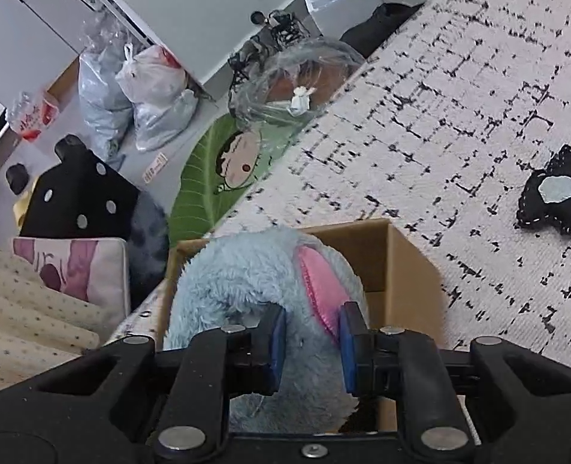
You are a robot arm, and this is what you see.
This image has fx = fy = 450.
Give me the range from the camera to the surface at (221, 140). approx. 1.228 m
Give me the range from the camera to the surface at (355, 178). approx. 0.354 m
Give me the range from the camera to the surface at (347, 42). approx. 1.072 m
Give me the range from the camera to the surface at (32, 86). approx. 2.057 m
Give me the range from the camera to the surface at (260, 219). approx. 0.387 m
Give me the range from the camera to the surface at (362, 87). approx. 0.394 m
